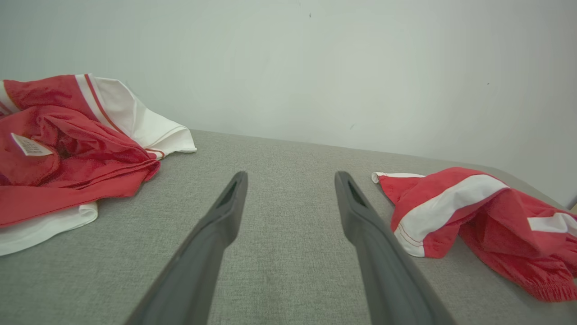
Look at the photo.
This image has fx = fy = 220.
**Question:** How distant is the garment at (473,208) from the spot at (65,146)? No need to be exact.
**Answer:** It comes to 0.42 m.

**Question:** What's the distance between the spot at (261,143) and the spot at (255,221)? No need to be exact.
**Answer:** 0.19 m

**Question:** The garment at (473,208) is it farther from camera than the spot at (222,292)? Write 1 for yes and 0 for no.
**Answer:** 1

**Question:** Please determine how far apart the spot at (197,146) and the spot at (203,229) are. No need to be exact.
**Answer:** Close to 0.29 m.

